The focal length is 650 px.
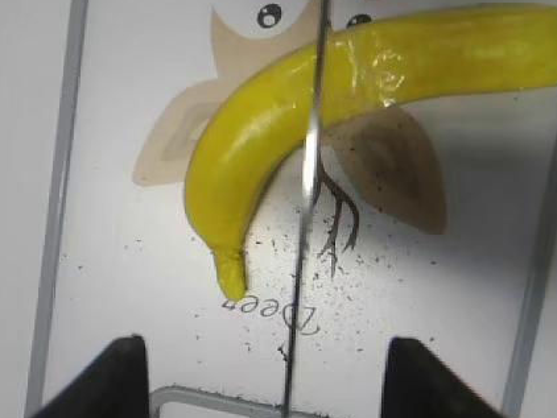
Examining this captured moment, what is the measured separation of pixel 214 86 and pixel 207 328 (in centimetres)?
11.1

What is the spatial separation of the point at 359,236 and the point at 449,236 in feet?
0.124

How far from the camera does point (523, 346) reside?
0.283 meters

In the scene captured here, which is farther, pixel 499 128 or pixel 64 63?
pixel 64 63

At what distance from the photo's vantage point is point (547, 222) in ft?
0.914

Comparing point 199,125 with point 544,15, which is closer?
point 544,15

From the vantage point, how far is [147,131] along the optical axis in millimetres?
294

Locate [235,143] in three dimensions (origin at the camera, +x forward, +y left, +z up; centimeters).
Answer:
(25.7, 1.7, 2.6)

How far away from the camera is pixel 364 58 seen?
0.810 feet

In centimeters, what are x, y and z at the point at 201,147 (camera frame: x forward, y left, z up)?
(26.2, 3.1, 2.5)

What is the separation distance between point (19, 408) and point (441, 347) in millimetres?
209

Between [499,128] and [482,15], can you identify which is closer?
[482,15]

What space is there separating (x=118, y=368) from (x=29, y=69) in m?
0.238

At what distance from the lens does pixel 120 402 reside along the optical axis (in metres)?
0.098

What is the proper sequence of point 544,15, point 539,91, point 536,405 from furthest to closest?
point 536,405, point 539,91, point 544,15

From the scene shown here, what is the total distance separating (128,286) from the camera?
11.94 inches

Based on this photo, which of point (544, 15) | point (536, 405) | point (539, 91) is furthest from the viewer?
point (536, 405)

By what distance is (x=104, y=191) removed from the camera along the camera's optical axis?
0.300 metres

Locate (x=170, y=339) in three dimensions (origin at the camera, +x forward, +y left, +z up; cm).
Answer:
(30.3, 5.1, -6.2)

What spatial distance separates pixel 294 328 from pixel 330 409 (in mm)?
41

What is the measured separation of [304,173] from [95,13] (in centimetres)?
11.8

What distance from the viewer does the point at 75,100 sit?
0.297 metres

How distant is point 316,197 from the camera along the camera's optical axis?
0.286m
